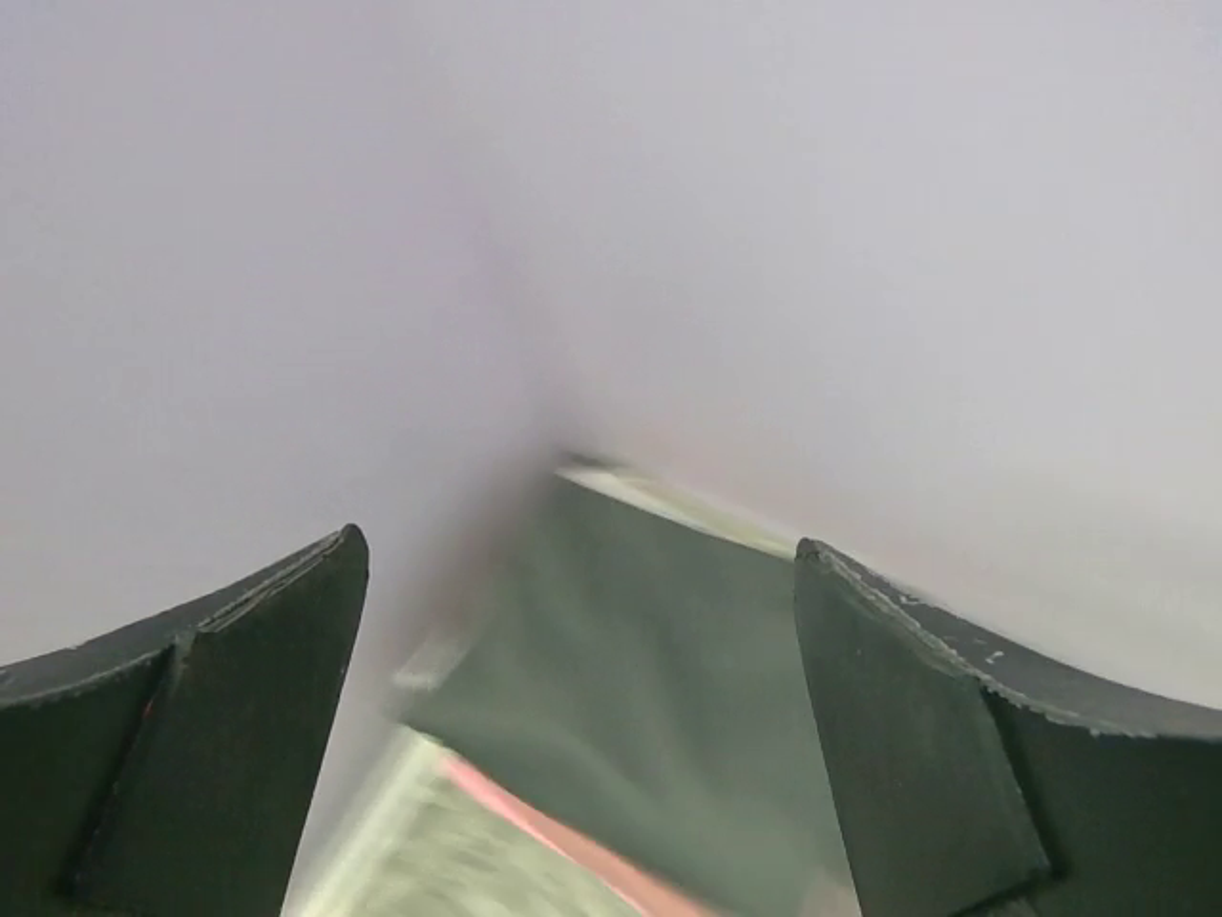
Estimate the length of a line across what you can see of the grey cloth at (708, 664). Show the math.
True span ≈ 20.1 cm
Edge pixels: (606, 845), (770, 556)
Span in pixels = sqrt((770 - 606)^2 + (845 - 556)^2) = 332 px
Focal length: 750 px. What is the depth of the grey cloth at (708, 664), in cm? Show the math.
Depth = focal length * true span / span in pixels = 750 * 20.1 / 332 = 45.4 cm
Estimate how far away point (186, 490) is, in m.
0.336
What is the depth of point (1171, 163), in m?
0.222
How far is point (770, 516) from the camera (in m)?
0.535
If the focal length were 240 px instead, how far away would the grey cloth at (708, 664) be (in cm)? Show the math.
Depth = focal length * true span / span in pixels = 240 * 20.1 / 332 = 14.5 cm
